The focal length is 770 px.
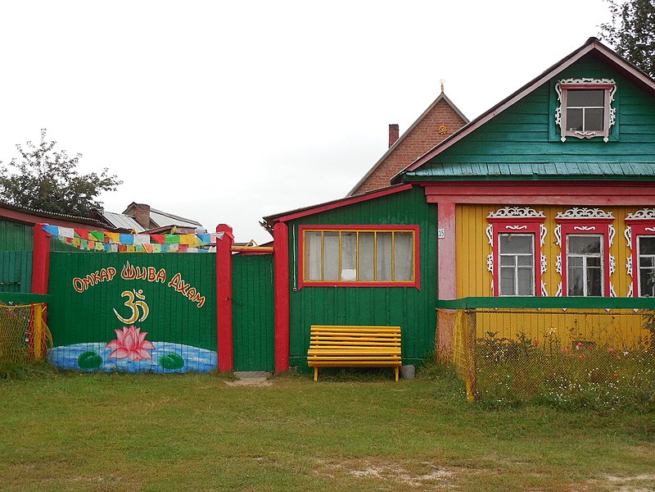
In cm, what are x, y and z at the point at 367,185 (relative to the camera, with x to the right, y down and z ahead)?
(150, -227, 2903)

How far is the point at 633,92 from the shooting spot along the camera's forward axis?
15.4 m

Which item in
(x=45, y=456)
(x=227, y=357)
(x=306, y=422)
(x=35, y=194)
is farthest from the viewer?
(x=35, y=194)

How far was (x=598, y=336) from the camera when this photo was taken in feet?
39.9

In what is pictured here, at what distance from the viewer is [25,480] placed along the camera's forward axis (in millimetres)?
6949

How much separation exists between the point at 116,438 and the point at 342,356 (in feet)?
19.4

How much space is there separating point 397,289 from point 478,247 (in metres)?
1.81

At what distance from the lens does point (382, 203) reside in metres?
15.0

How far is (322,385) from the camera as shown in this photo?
13133 millimetres

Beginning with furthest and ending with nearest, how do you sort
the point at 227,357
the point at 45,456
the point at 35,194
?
the point at 35,194
the point at 227,357
the point at 45,456

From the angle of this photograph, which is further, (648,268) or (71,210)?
(71,210)

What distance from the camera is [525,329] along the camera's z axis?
13109 mm

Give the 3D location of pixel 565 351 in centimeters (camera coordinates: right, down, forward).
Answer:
(335, 148, 1085)

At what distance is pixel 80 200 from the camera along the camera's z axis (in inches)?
1909

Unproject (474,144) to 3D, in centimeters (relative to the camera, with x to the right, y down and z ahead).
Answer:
(293, -202, 1538)

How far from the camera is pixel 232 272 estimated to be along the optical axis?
14.6 metres

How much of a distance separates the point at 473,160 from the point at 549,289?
294 cm

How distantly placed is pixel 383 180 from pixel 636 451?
20.8 metres

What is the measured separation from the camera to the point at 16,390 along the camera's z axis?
11992mm

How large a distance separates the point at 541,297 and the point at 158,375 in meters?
6.99

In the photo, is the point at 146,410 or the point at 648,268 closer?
the point at 146,410

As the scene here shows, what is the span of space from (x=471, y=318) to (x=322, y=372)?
4.34 m
